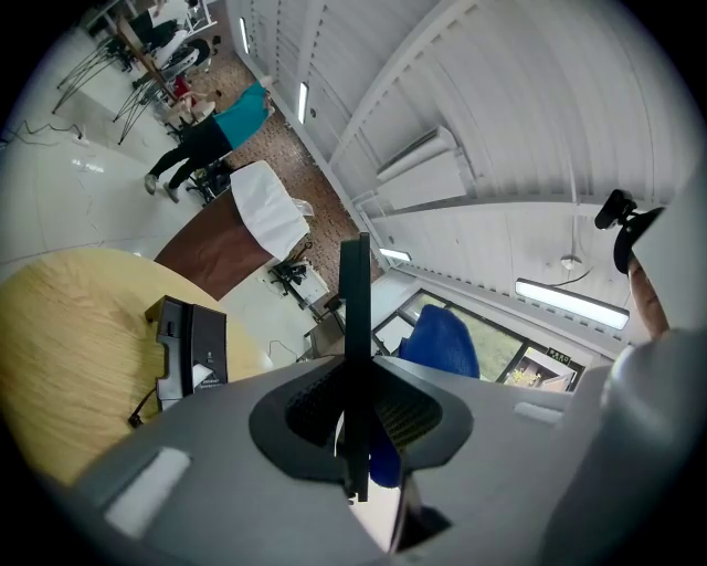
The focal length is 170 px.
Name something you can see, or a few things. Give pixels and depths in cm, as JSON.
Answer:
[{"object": "black handset", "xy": [354, 332], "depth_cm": 10.8}, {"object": "cloth", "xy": [442, 343], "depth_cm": 10.7}]

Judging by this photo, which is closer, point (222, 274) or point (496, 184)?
point (222, 274)

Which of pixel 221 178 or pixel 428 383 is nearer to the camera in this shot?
pixel 428 383

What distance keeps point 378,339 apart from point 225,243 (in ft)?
11.389

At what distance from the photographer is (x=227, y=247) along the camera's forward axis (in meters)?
0.662

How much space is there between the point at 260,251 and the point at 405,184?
2.157 m

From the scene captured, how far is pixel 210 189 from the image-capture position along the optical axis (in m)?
2.160

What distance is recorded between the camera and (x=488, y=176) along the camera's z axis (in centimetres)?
134.6

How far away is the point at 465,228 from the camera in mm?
2139

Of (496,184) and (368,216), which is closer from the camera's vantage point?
(496,184)

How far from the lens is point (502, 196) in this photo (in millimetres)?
1356

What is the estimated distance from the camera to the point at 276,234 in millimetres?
728

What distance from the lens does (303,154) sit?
3700 millimetres

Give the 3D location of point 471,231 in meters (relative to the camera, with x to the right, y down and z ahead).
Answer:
(1.661, -0.660, 2.087)

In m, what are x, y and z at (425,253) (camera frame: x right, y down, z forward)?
(1.532, -0.519, 3.485)

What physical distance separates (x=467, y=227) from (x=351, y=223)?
3102 mm

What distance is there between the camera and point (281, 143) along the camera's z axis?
3421 mm

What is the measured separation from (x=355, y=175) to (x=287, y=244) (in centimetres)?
367.7
